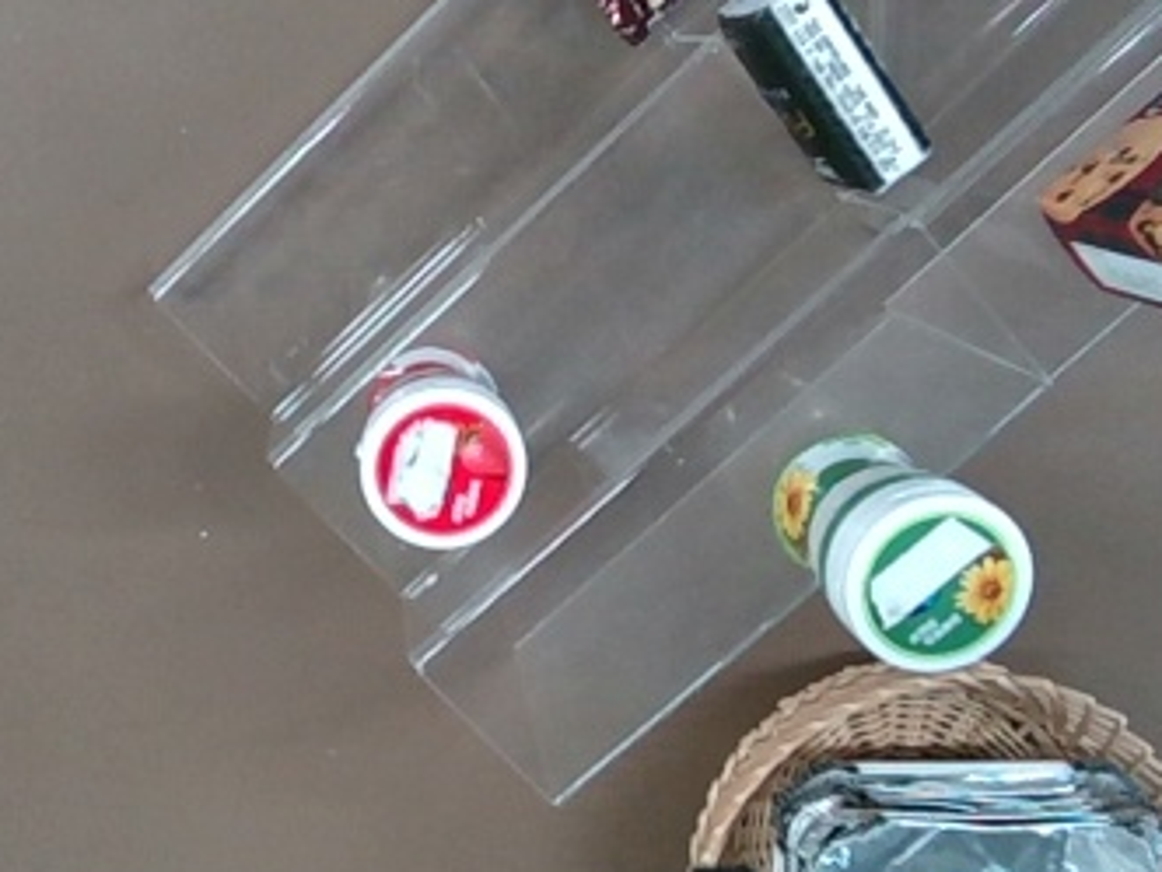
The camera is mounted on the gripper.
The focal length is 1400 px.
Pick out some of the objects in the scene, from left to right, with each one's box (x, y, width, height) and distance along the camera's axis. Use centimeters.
- white round object: [357, 368, 171, 182], 40.8 cm
- white green lidded jar: [774, 434, 258, 238], 36.9 cm

